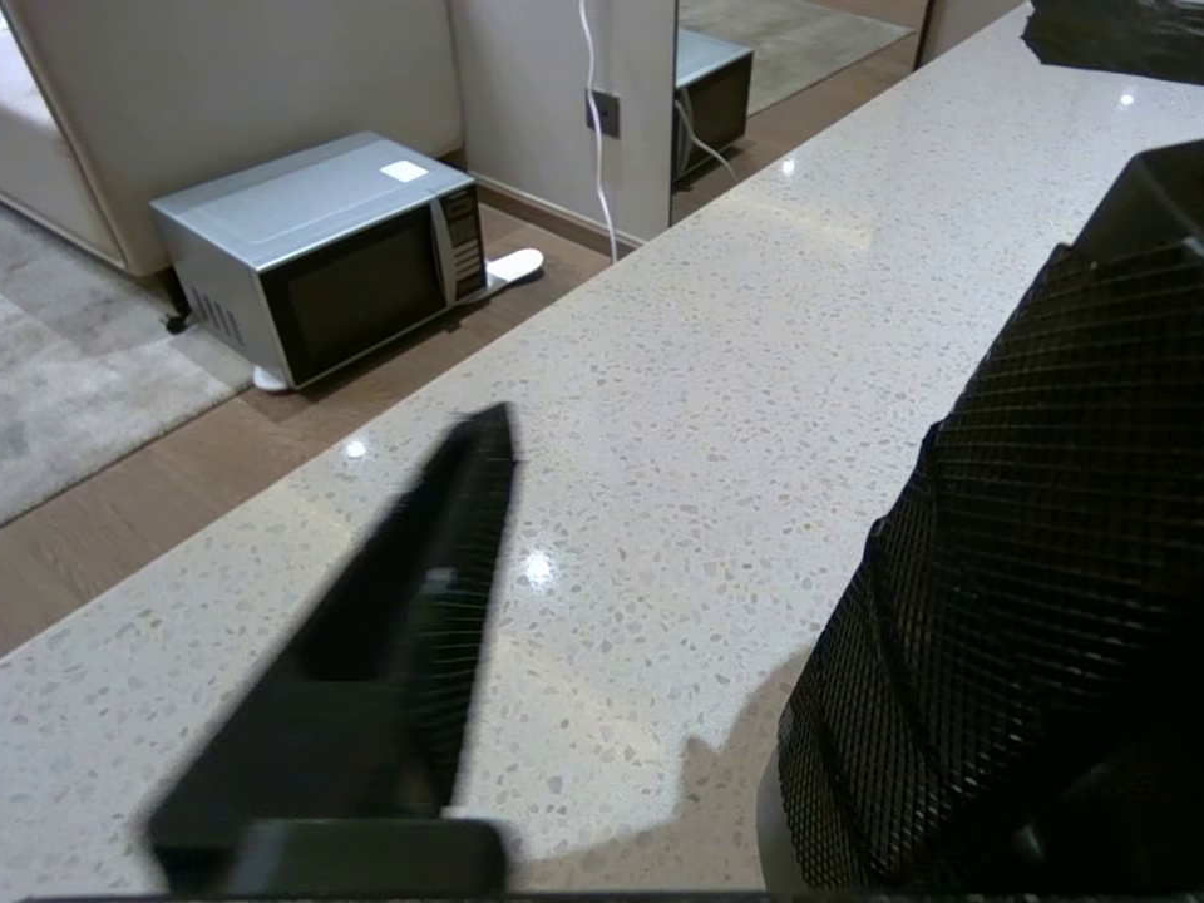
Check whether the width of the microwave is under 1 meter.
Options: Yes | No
Yes
